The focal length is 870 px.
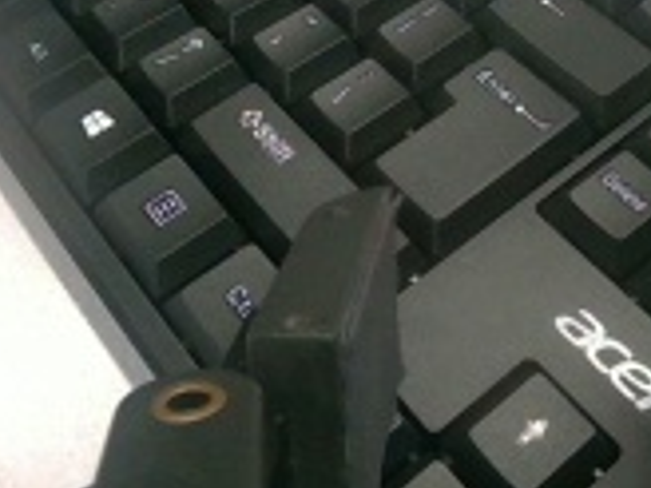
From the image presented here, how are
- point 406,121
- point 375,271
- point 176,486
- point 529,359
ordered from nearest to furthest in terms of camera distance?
point 176,486 → point 375,271 → point 529,359 → point 406,121

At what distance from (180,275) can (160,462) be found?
0.257 ft

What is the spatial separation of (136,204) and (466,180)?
0.055 meters

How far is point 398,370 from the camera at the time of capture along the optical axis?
0.094 m

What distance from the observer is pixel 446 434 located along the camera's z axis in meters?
0.124

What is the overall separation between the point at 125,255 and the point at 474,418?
0.063 meters

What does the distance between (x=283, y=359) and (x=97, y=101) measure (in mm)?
103

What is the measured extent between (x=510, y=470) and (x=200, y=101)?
8.6cm

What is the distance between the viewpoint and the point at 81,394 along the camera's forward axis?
15.4 centimetres

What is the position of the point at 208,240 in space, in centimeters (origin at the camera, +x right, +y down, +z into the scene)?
(-1.8, -0.1, 14.4)

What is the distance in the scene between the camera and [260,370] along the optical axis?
0.075 meters

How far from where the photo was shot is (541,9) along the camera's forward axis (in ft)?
0.515

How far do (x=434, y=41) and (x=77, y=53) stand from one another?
2.65 inches

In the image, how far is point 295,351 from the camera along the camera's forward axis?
0.074 m

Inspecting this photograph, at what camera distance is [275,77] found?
160 millimetres

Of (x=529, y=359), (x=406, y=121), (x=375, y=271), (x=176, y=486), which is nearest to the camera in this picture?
(x=176, y=486)

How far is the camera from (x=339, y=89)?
0.154m

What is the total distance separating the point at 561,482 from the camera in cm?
11.6

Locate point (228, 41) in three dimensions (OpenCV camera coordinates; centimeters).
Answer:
(-1.8, -3.9, 17.0)

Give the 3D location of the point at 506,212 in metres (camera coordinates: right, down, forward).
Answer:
(0.030, -0.005, 0.140)

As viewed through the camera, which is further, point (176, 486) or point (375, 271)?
point (375, 271)

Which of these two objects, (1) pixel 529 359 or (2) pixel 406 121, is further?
(2) pixel 406 121

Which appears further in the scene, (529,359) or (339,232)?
(529,359)
